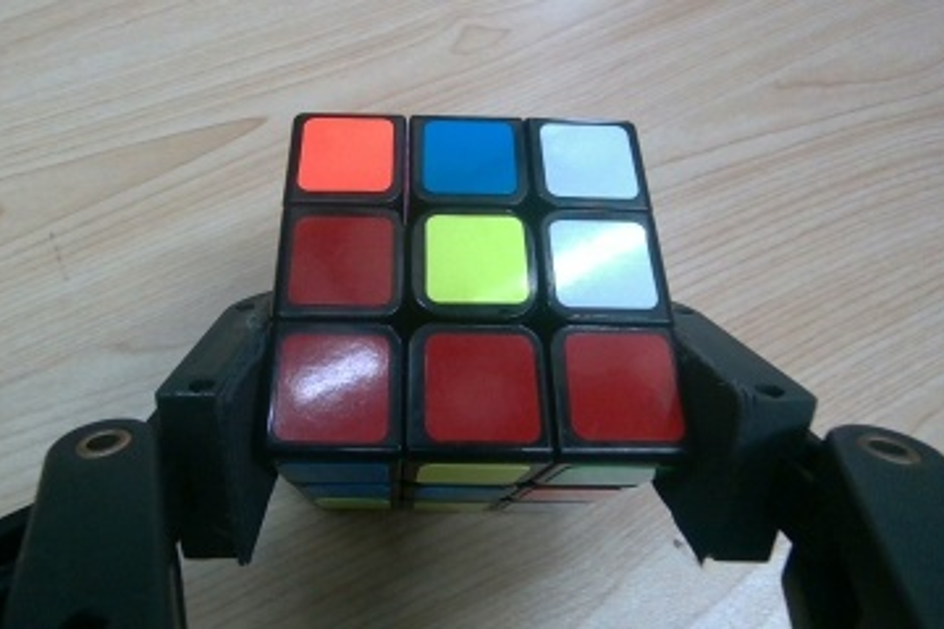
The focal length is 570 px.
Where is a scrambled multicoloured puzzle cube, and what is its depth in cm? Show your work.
Pixel: (475, 391)
Edge pixels: (276, 313), (669, 313)
Apparent size = 669 - 276 = 393 px
True size ≈ 5.9 cm
Depth = focal length · true size / apparent size = 570 · 5.9 / 393 = 8.6 cm
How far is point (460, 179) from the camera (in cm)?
9.3
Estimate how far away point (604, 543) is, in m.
0.12
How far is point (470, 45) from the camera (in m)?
0.18
